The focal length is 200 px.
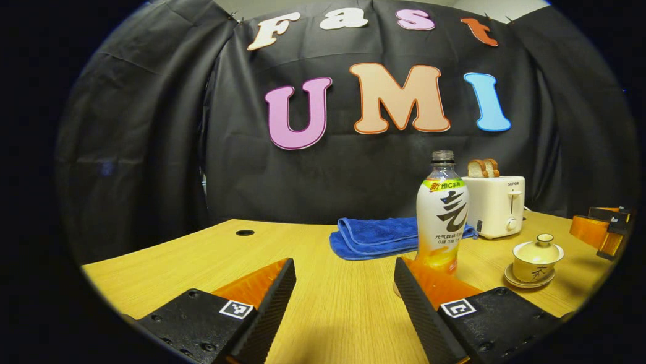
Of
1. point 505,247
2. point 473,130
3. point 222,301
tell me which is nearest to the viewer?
point 222,301

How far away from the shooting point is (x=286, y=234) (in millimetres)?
571

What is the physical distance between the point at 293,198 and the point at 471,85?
0.97 meters

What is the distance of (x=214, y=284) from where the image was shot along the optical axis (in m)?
0.26

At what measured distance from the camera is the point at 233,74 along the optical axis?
81.1 centimetres

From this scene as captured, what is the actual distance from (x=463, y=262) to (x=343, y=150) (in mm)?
592

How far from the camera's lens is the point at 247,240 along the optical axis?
50.9 cm

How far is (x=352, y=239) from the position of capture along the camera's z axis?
439mm

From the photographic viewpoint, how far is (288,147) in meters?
0.80

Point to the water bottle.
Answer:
[442,214]

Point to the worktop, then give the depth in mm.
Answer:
(345,319), 195 mm

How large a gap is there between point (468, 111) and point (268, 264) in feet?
3.00

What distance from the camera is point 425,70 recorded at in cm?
62.6

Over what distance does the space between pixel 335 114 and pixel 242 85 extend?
517mm

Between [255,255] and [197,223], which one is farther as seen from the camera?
[197,223]

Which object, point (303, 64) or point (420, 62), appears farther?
point (303, 64)

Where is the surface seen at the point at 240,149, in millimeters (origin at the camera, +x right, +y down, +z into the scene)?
(-359, -153, 792)

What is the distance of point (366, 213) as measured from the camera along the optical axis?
74.8 cm

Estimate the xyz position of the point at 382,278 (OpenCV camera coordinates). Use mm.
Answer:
(98, 190, 295)

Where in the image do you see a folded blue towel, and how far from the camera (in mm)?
(376, 236), 450 mm
